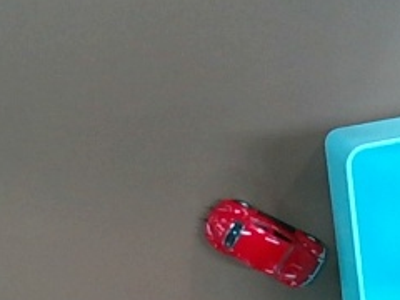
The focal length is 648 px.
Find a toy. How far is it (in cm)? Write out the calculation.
Position in the image: (266, 244)
Endpoints: (208, 216), (317, 270)
Span in the image = sqrt((317 - 208)^2 + (270 - 216)^2) = 122 px
True span: about 10.8 cm
Depth = focal length * true span / span in the image = 648 * 10.8 / 122 = 57.4 cm
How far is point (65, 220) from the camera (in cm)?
56.5
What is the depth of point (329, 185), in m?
0.565
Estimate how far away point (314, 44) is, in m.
0.532
